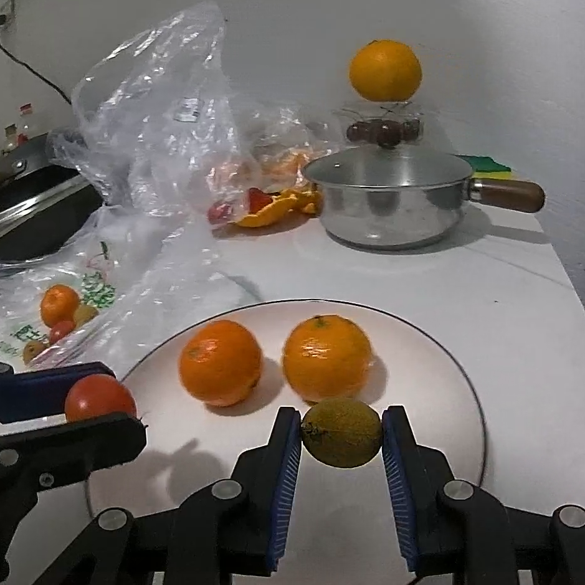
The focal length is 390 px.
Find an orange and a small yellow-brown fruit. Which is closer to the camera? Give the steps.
Orange: pixel (384, 69), depth ≈ 40.1 cm
Small yellow-brown fruit: pixel (342, 430), depth ≈ 10.9 cm
Depths: 10.9 < 40.1
Closer to the camera: small yellow-brown fruit
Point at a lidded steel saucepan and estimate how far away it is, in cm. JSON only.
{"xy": [390, 199], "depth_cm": 30.1}
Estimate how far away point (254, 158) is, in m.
0.422
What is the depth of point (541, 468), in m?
0.154
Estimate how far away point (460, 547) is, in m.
0.064
